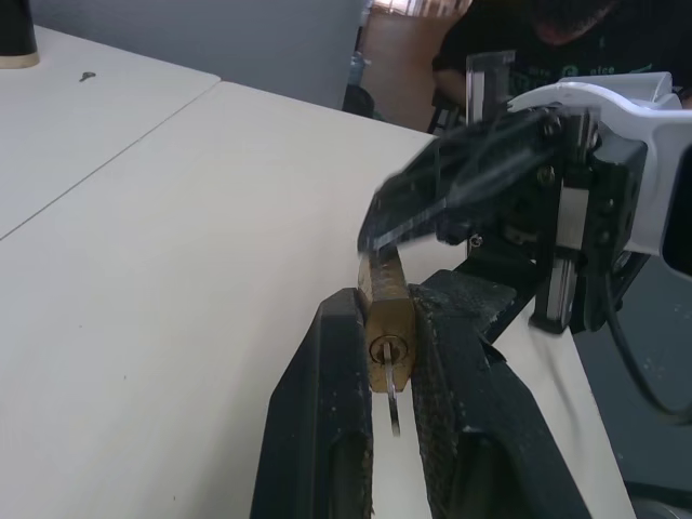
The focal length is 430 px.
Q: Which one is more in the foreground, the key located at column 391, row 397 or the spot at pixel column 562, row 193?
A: The key located at column 391, row 397
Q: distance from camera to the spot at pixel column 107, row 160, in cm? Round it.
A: 34 cm
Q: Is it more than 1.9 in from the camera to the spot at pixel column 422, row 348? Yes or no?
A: Yes
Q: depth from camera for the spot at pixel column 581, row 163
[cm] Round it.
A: 12 cm
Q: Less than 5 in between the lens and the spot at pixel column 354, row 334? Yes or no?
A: Yes
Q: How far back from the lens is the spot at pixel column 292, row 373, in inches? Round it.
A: 3 in
